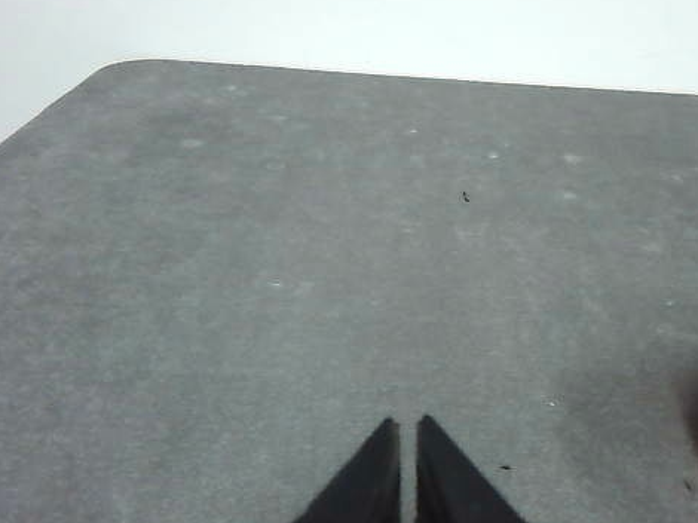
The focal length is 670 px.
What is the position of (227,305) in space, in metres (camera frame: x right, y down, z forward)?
(-0.063, 0.023, 0.361)

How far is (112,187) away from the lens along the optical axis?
0.476m

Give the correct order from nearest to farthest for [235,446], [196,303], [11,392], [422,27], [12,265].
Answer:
1. [235,446]
2. [11,392]
3. [196,303]
4. [12,265]
5. [422,27]

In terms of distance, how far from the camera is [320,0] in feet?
2.235

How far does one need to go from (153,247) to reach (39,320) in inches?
3.18

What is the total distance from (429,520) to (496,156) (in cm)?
46.9

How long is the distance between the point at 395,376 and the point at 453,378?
27mm

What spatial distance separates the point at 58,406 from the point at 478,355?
18.9 cm

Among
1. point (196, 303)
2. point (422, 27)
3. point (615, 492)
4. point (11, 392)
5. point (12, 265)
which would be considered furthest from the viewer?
point (422, 27)

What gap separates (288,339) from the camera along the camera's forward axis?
338mm

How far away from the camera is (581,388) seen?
30.7cm

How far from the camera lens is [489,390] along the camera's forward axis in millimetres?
306

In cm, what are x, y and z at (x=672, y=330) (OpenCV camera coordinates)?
(17.1, 3.7, 34.6)

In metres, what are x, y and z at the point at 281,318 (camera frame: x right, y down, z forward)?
(-0.035, 0.030, 0.353)

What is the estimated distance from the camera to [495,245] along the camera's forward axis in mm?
419

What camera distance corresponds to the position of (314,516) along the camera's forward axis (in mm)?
88

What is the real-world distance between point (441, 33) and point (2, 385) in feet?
1.747

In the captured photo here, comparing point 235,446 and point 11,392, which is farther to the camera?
point 11,392

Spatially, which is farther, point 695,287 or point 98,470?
point 695,287

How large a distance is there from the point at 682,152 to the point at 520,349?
331mm

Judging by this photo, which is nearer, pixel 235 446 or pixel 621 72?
pixel 235 446

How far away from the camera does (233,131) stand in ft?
1.877

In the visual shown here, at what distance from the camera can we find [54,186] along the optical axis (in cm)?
47.6
